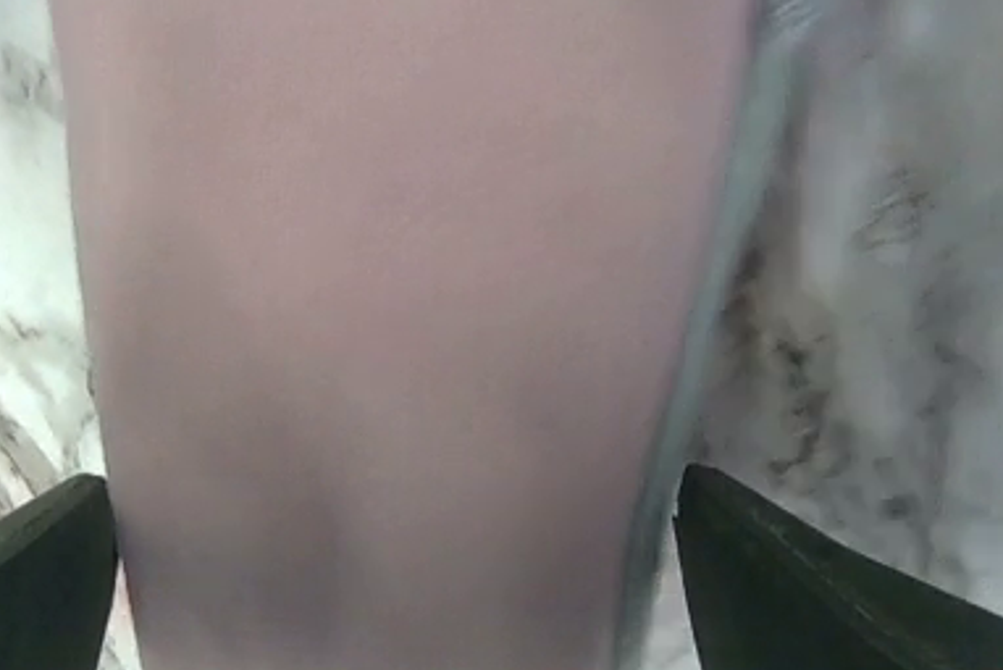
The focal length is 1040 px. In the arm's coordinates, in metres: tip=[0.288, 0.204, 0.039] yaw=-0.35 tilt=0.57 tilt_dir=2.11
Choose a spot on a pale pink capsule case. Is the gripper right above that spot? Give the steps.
Pale pink capsule case: pixel (421, 187)
Going straight down, the gripper lands at: (395, 493)
Offset right in the picture: about 0.014 m
Offset up in the picture: about 0.055 m
Picture right, in the arm's axes = (cos(yaw), sin(yaw)) = (cos(-0.35), sin(-0.35)) = (0.939, -0.343)
Picture up, in the arm's axes = (-sin(yaw), cos(yaw)) = (0.343, 0.939)
Move = offset right * picture right + offset up * picture up = 0.014 * (0.939, -0.343) + 0.055 * (0.343, 0.939) = (0.032, 0.047) m
New position = tip + move = (0.288, 0.204) + (0.032, 0.047) = (0.320, 0.251) m
Distance to move = sqrt(0.032^2 + 0.047^2) = 0.057 m
Lined up (within 0.02 m)? 0.057 >= 0.02, so no
